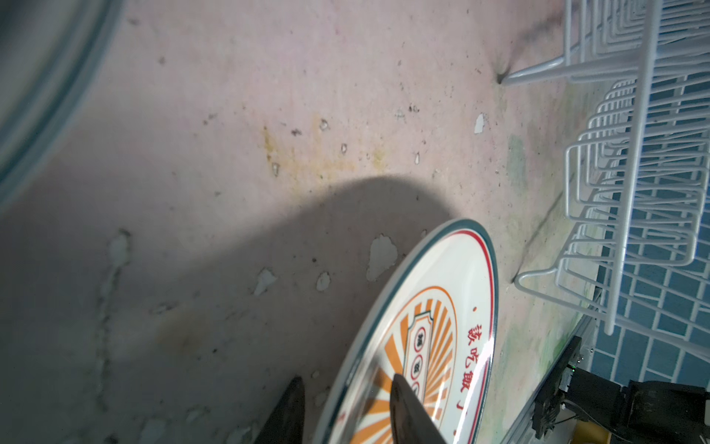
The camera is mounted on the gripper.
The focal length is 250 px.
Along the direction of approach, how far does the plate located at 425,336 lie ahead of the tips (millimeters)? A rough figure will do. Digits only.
29
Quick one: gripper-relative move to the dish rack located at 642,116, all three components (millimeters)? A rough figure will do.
131 right; 85 up; 58 forward
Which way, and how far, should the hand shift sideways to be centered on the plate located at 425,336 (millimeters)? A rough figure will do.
41 right
